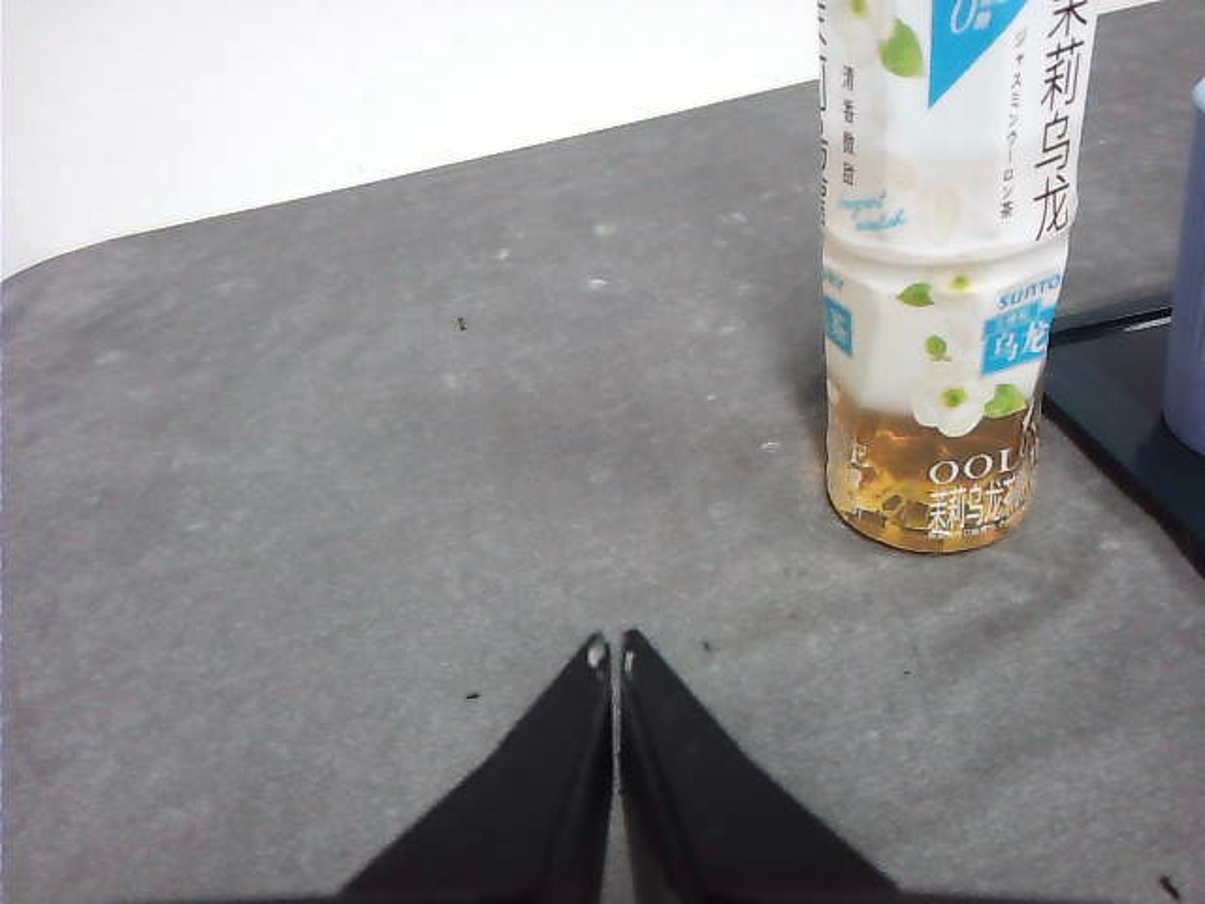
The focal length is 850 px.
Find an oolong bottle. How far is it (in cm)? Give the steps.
Position in the image: (951, 262)
Endpoints: (821, 276), (1062, 276)
Size in pixels = 1062 − 821 = 241 px
True size ≈ 5.9 cm
Depth = focal length × true size / size in pixels = 850 × 5.9 / 241 = 20.8 cm
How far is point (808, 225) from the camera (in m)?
0.468
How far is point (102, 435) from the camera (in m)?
0.413
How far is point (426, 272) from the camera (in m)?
0.502
